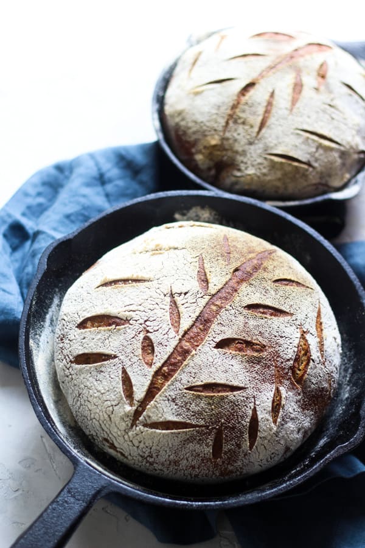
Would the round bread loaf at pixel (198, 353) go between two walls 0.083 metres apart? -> No
